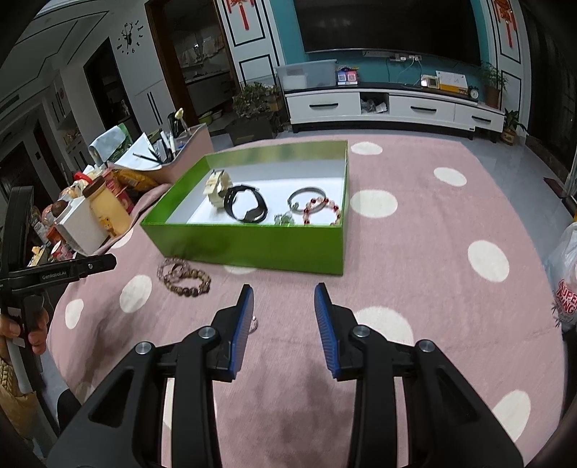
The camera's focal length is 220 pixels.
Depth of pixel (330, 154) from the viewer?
34.5 cm
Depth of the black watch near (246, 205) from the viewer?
36.9 cm
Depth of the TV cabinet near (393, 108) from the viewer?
140.6 cm
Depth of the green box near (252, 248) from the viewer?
23.8 cm
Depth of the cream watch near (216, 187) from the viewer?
33.8 cm
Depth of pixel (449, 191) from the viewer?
29.5 cm
